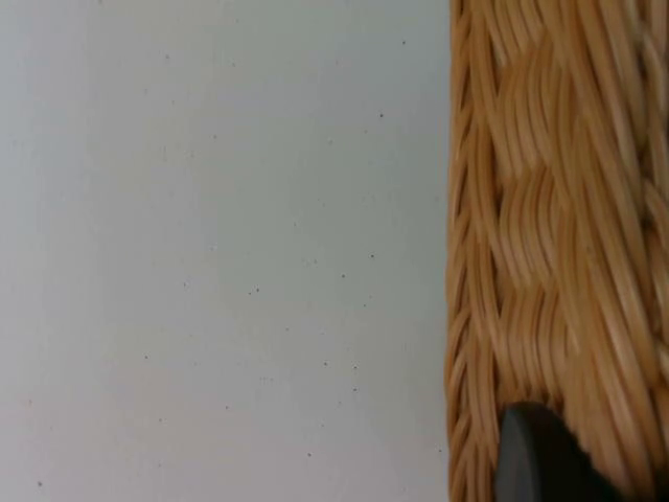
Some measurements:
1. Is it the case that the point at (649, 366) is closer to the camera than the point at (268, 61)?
Yes
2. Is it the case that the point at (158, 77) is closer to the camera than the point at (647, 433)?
No
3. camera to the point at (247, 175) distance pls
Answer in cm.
The point at (247, 175) sits about 22.2 cm away.
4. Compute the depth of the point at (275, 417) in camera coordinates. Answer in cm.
21.4 cm from the camera.
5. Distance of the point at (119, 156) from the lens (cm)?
20.6 cm, roughly.
